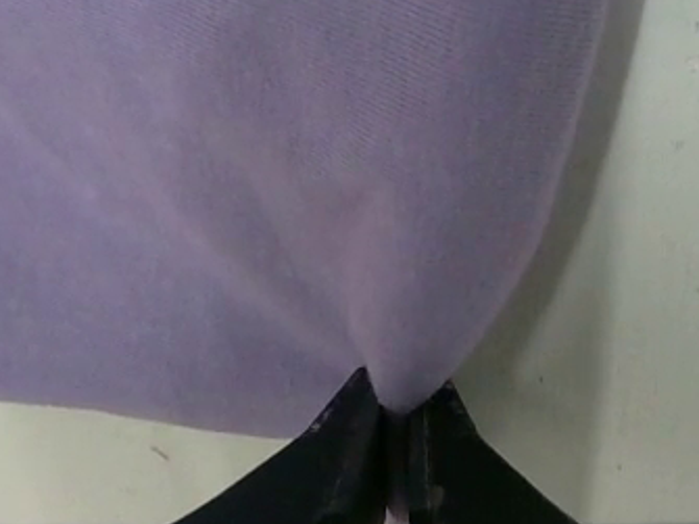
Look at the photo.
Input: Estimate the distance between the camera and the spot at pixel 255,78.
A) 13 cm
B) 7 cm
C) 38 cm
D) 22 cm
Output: A) 13 cm
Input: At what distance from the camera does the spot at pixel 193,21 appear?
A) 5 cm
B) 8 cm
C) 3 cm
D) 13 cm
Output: D) 13 cm
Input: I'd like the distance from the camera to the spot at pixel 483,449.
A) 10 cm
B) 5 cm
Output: A) 10 cm
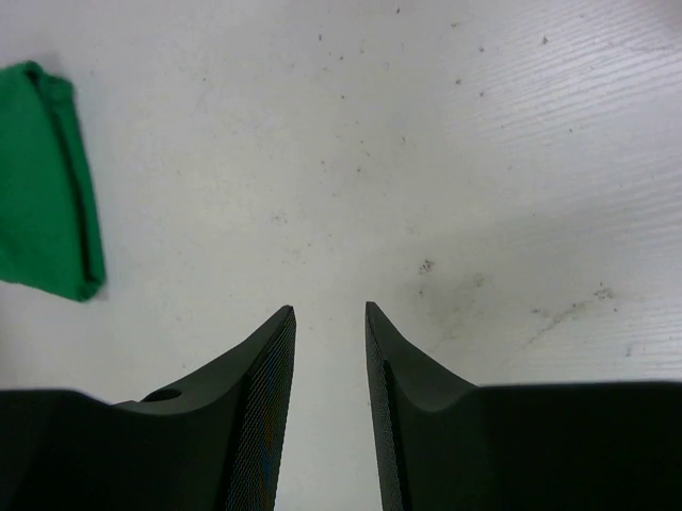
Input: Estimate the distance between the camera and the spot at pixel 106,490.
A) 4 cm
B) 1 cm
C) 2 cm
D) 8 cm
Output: A) 4 cm
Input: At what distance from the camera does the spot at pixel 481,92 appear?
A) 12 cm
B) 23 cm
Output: B) 23 cm
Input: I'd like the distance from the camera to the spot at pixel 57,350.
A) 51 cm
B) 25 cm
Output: A) 51 cm
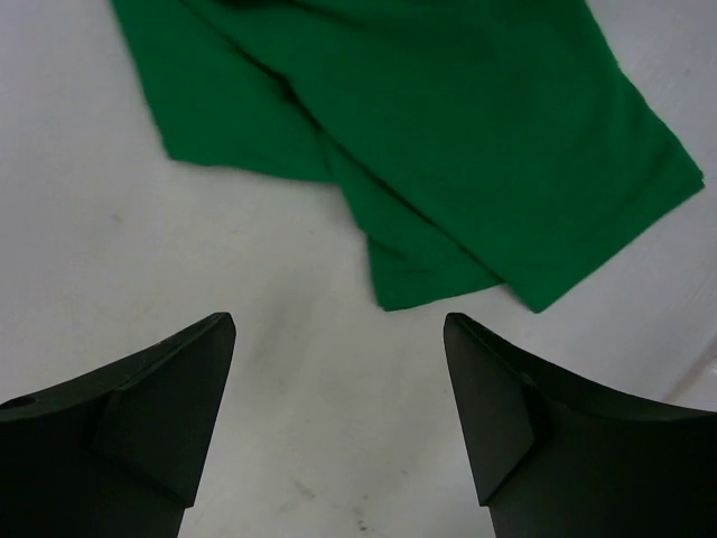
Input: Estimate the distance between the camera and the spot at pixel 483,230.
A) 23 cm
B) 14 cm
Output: A) 23 cm
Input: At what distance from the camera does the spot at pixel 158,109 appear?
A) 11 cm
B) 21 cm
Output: B) 21 cm
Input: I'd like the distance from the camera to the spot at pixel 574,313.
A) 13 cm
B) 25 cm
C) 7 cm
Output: B) 25 cm
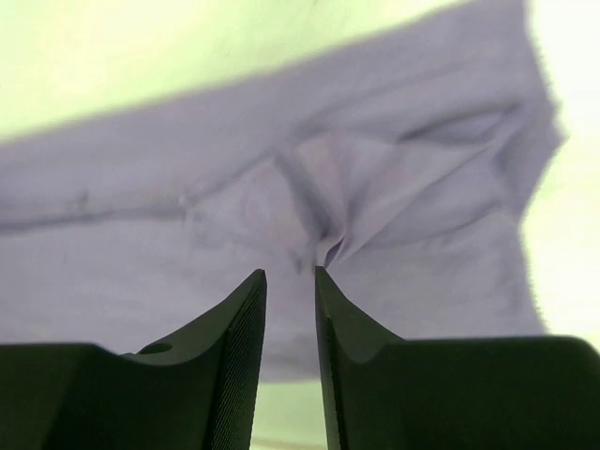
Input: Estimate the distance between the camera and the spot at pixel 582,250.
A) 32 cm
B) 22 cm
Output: B) 22 cm
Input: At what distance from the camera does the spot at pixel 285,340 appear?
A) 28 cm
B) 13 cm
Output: A) 28 cm
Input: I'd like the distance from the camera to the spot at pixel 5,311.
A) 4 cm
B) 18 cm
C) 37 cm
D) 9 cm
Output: C) 37 cm
